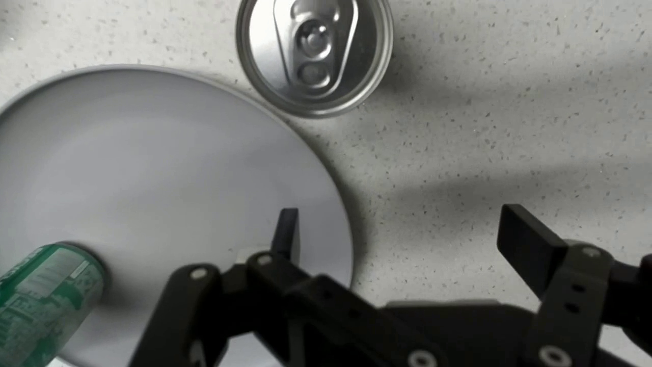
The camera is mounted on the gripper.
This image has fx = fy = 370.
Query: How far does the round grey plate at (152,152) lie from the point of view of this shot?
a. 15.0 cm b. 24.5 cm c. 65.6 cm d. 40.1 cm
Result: b.
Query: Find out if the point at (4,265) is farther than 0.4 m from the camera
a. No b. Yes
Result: a.
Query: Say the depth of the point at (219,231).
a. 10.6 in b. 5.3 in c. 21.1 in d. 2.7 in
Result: a.
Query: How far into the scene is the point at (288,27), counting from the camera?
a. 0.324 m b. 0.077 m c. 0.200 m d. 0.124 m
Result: d.
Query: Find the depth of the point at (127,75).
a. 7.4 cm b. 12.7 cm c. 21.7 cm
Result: c.
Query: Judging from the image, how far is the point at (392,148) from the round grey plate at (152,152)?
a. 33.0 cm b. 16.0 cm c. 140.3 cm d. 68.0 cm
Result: b.
